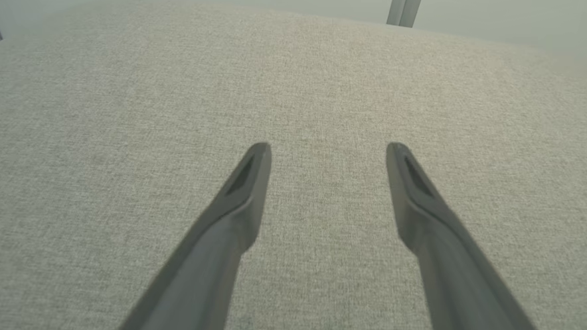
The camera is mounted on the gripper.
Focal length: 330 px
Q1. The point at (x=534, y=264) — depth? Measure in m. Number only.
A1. 0.18

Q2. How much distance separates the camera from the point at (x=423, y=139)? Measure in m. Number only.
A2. 0.24

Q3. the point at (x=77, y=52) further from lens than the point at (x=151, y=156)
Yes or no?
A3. yes

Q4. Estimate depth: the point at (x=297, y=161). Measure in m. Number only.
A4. 0.22

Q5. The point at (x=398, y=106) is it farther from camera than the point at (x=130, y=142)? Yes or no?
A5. yes

